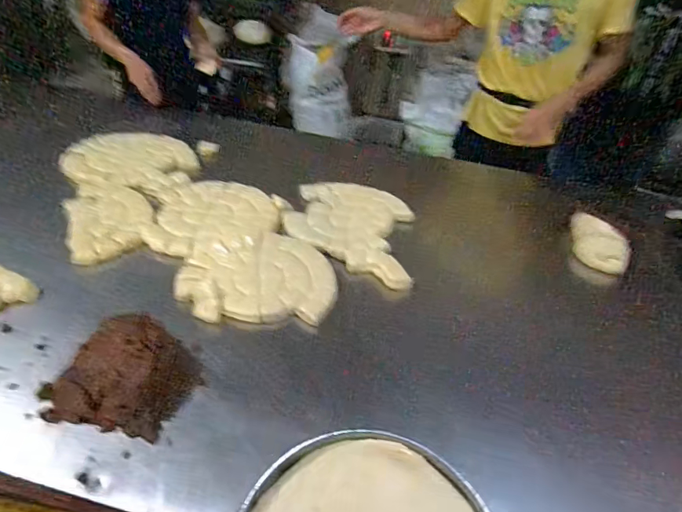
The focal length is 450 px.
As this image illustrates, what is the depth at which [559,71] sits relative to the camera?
1.360 meters

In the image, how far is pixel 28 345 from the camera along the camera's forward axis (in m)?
0.806

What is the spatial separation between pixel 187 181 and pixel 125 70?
24.63 inches

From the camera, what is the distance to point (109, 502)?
58.3 cm

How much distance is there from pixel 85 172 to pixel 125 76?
0.562 meters

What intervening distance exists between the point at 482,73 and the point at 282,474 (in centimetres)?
140.8

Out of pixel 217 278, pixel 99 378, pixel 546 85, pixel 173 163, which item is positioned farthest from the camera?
pixel 546 85

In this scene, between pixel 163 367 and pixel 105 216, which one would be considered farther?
pixel 105 216

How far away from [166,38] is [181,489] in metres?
1.796

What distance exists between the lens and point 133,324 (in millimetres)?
726

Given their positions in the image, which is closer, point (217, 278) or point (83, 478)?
point (83, 478)

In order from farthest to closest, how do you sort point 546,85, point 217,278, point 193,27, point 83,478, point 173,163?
1. point 193,27
2. point 546,85
3. point 173,163
4. point 217,278
5. point 83,478

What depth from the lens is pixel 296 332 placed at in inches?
32.36

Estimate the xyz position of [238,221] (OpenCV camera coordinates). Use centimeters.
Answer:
(-24.2, -8.3, 106.0)

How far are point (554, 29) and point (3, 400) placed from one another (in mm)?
1577

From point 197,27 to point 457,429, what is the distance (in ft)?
6.105

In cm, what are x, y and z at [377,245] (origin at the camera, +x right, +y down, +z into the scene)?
(8.3, -2.4, 102.9)

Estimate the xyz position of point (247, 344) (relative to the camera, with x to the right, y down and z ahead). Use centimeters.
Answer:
(-16.7, 15.7, 79.4)

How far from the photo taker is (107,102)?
1.530 metres

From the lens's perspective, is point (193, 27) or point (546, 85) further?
point (193, 27)

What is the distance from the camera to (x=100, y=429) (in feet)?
2.109

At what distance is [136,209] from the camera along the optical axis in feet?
3.484

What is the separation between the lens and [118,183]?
1.145m
